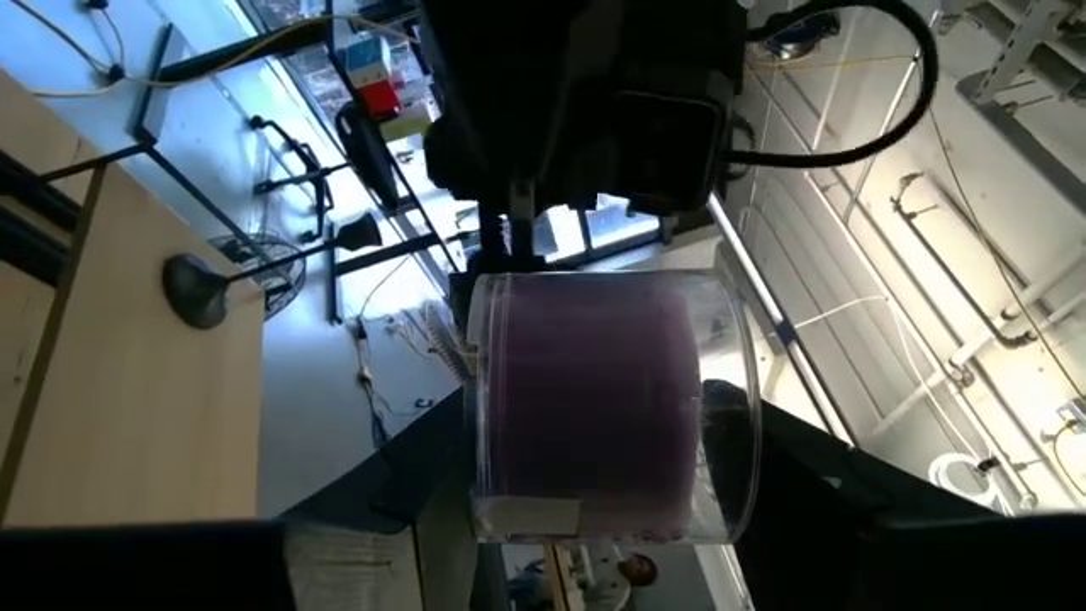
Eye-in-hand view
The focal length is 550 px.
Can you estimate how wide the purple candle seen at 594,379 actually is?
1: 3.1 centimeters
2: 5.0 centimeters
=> 1
